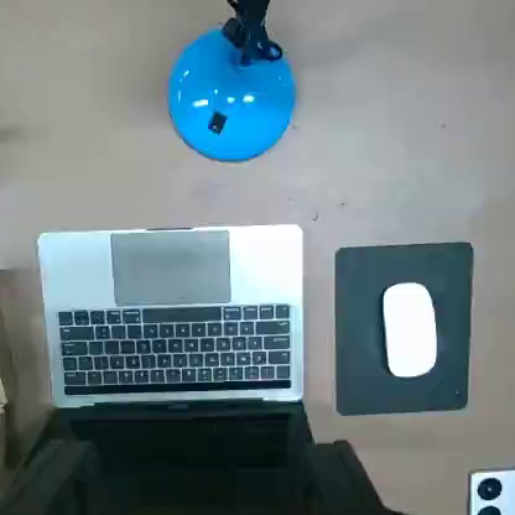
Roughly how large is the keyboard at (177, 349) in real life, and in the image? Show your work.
Physical size ≈ 27.6 cm
Edge pixels: (61, 353), (291, 346)
Size in the image = √((291 - 61)² + (353 - 346)²) = 230 px
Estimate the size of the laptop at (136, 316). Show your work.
Physical size ≈ 30.5 cm
Edge pixels: (44, 319), (301, 312)
Size in the image = √((301 - 44)² + (319 - 312)²) = 257 px
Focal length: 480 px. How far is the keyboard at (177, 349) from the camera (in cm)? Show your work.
Depth = focal length · physical size / size in the image = 480 · 27.6 / 230 = 57.6 cm
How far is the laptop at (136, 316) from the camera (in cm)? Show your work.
Depth = focal length · physical size / size in the image = 480 · 30.5 / 257 = 57.0 cm
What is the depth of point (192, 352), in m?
0.574
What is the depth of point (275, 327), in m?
0.569
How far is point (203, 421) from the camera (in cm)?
55.3
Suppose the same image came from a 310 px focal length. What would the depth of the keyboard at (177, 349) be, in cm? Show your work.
Depth = focal length · physical size / size in the image = 310 · 27.6 / 230 = 37.2 cm
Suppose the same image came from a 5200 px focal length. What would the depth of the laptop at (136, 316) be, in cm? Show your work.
Depth = focal length · physical size / size in the image = 5200 · 30.5 / 257 = 617.1 cm
